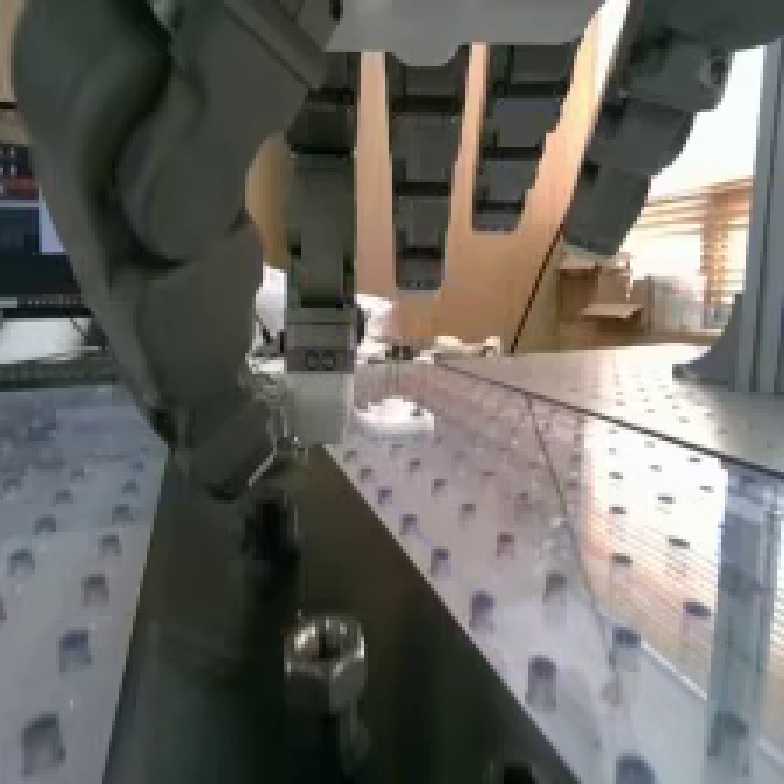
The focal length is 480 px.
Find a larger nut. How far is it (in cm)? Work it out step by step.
Location: (323, 663)
Opposite edges: (285, 665), (365, 665)
Size in pixels = 365 - 285 = 80 px
Physical size ≈ 1.2 cm
Depth = focal length × physical size / size in pixels = 480 × 1.2 / 80 = 7.2 cm
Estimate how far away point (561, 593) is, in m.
0.13
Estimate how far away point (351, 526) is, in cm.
15.1
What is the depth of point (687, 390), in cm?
39.0
